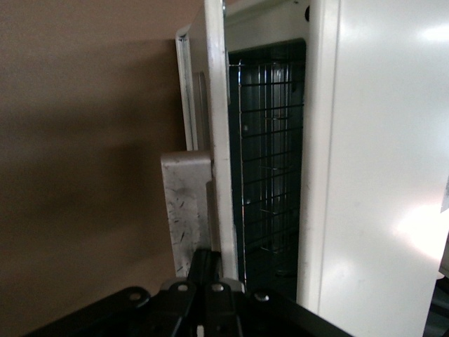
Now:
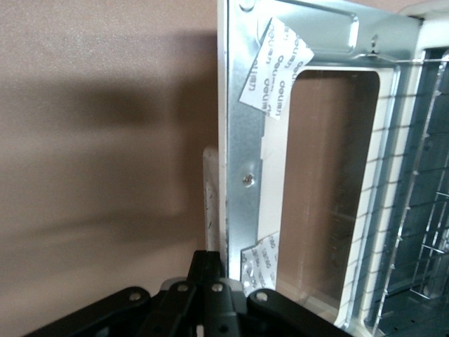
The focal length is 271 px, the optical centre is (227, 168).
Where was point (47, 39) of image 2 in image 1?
out of view
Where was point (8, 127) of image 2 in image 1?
out of view
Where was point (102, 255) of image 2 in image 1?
out of view
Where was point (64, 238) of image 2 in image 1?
out of view
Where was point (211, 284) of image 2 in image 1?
on the gripper
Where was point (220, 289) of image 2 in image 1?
on the gripper
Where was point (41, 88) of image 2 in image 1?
out of view
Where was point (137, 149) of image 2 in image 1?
out of view
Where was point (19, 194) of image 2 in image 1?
out of view
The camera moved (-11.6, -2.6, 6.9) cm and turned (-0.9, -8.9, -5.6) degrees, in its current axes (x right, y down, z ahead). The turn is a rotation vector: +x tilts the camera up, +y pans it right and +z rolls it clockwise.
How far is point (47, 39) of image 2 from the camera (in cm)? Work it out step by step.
Match in image 1: out of view, so can't triangulate
Depth by eye ~ 15.0 cm
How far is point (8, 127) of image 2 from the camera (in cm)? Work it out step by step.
Match in image 1: out of view, so can't triangulate
Depth by eye ~ 15.5 cm
